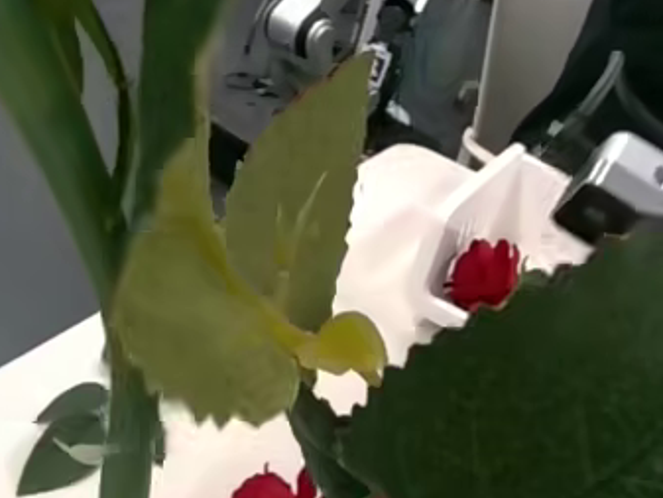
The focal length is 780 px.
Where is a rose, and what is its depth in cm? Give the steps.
Pixel: (482, 274)
Opposite edges: (449, 275), (516, 275)
Apparent size = 516 - 449 = 67 px
Real size ≈ 6.6 cm
Depth = focal length * real size / apparent size = 780 * 6.6 / 67 = 76.8 cm
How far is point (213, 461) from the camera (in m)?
0.559
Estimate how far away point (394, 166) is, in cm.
106.8
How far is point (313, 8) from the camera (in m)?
2.106
